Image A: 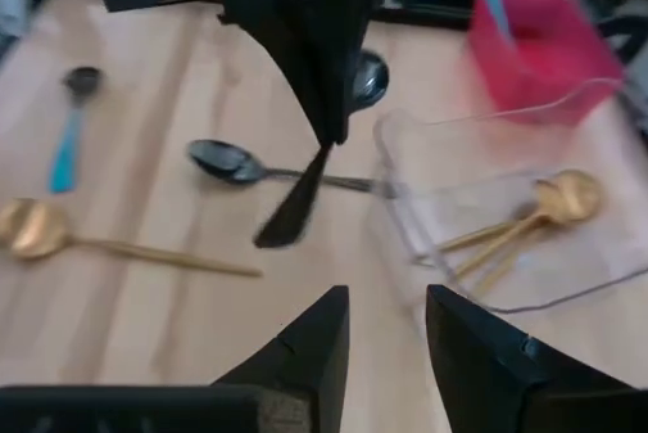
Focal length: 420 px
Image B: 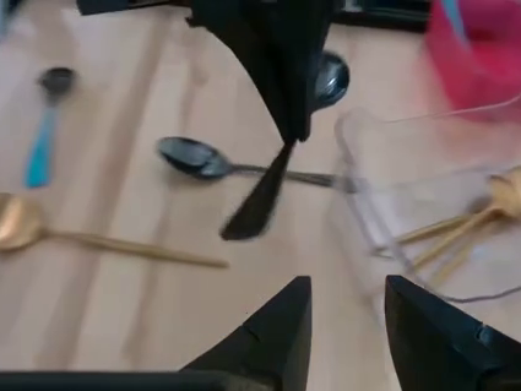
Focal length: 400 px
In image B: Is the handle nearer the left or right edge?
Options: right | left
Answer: left
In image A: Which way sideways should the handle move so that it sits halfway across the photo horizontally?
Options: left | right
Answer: right
